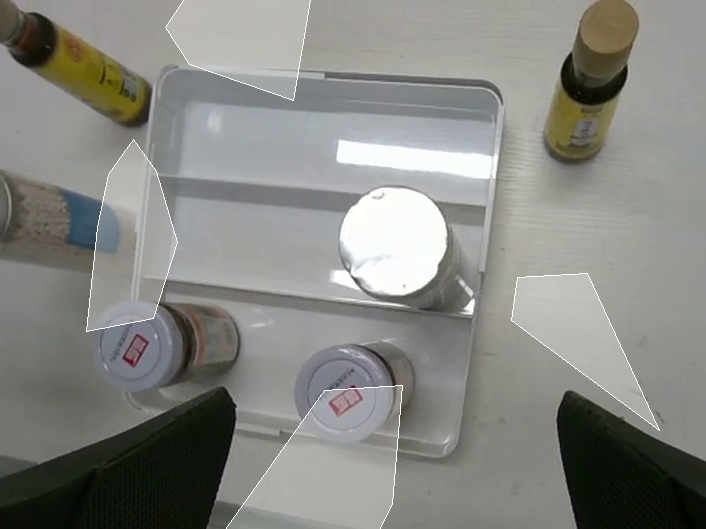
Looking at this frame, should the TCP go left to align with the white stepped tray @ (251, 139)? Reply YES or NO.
YES
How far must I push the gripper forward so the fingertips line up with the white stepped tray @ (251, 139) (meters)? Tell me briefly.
Around 0.326 metres to go.
